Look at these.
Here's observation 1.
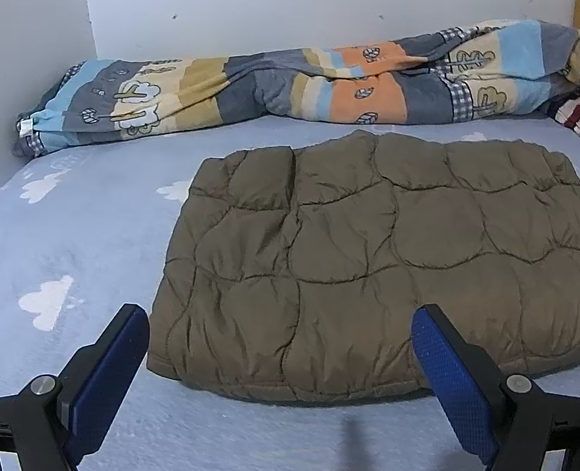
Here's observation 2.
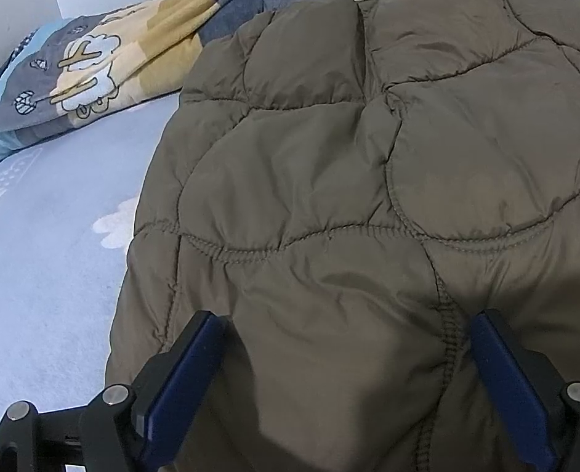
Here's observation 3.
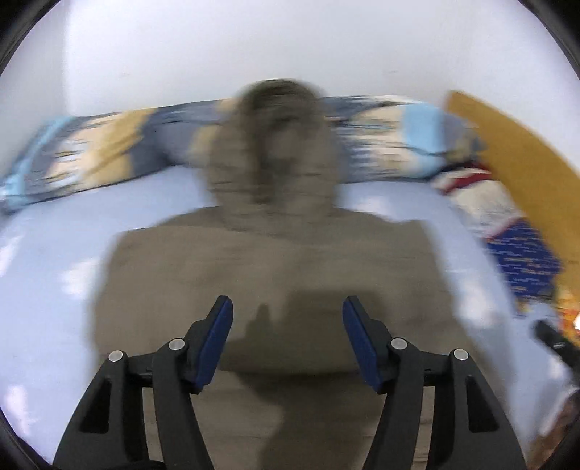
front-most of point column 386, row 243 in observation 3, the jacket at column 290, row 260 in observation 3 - the jacket at column 290, row 260 in observation 3
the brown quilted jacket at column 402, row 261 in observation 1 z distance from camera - 12.0 inches
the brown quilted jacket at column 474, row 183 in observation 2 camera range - 4.6 inches
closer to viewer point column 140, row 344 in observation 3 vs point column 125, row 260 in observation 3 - point column 140, row 344 in observation 3
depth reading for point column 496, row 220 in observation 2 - 4.3 inches
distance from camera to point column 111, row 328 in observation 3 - 6.1 inches
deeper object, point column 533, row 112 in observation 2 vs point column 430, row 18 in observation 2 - point column 430, row 18 in observation 2
